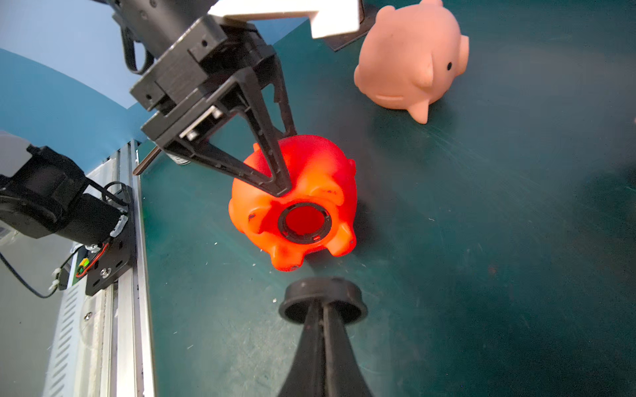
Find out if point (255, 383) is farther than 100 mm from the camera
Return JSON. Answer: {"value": true}
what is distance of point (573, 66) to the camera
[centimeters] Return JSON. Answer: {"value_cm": 26.1}
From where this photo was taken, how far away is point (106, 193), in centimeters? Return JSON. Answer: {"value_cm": 38.9}
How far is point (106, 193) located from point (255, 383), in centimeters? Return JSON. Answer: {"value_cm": 40.2}
